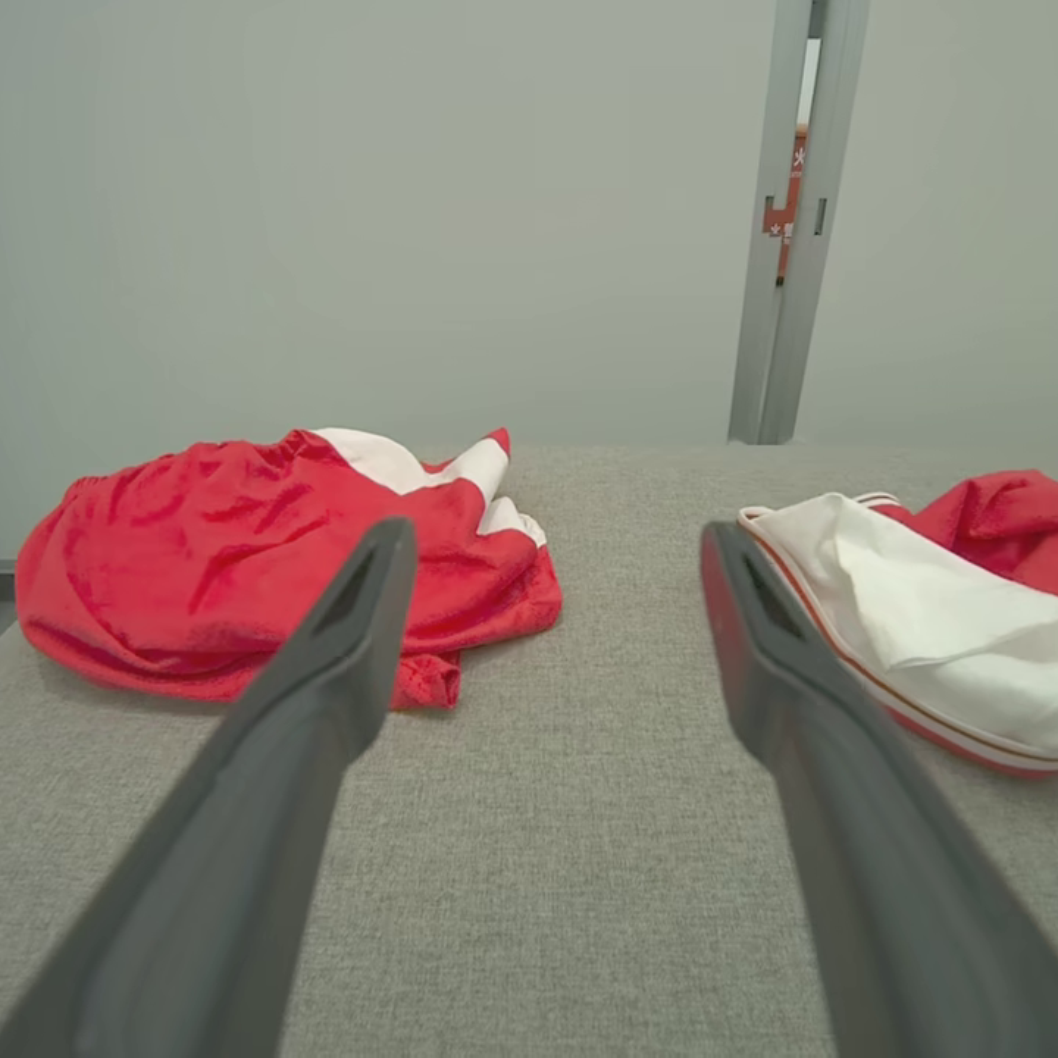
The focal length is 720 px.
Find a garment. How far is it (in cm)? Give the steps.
Location: (185, 553)
Edge pixels: (17, 564), (553, 569)
Span in pixels = sqrt((553 - 17)^2 + (569 - 564)^2) = 536 px
Physical span: about 25.9 cm
Depth = focal length * physical span / span in pixels = 720 * 25.9 / 536 = 34.8 cm
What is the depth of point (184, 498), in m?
0.371
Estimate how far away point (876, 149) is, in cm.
67.4
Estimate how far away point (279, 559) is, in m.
0.321
